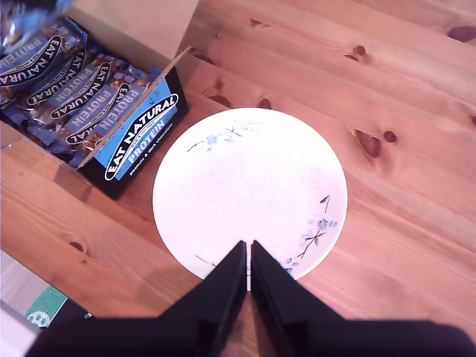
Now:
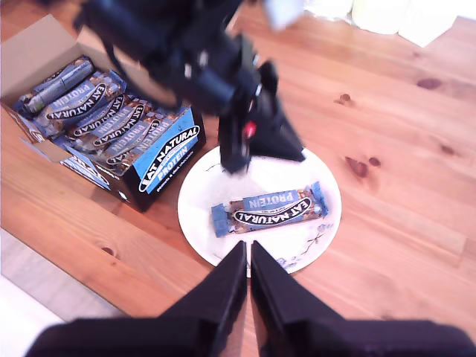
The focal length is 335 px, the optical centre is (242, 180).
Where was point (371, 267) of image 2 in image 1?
[378, 269]
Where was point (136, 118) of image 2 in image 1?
[101, 82]
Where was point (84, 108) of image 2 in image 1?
[36, 69]
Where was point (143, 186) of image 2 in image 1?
[110, 174]
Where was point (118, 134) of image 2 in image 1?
[79, 103]
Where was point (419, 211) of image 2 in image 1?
[439, 200]
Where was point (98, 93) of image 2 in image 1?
[52, 49]
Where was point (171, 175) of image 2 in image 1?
[146, 154]
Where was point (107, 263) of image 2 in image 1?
[76, 261]
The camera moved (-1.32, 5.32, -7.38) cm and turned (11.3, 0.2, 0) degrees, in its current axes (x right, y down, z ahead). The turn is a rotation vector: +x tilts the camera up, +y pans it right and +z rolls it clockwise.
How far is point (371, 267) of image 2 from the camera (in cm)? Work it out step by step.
In image 1: (378, 269)
Lens distortion: small
Without the rotation = (378, 269) rotated by (-11.3, -0.2, 0) degrees = (387, 344)
Shift in y = 344 − 267 = 77 px
Pixels from centre = 344 − 180 = 164 px
Depth = (focal length × move down − pixels from centre × move ahead) ÷ shift = (335 × 5.32 − 164 × (-7.38)) ÷ 77 = (1782.2 − (-1210.32)) ÷ 77 = 2992.52 ÷ 77 = 38.9 cm
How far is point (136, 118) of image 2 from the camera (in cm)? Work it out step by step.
In image 1: (101, 82)
Lens distortion: small
Without the rotation = (101, 82) rotated by (-11.3, -0.2, 0) degrees = (105, 151)
Shift in y = 151 − 118 = 33 px
Pixels from centre = 151 − 180 = -29 px
Depth = (focal length × move down − pixels from centre × move ahead) ÷ shift = (335 × 5.32 − (-29) × (-7.38)) ÷ 33 = (1782.2 − 214.02) ÷ 33 = 1568.18 ÷ 33 = 47.5 cm
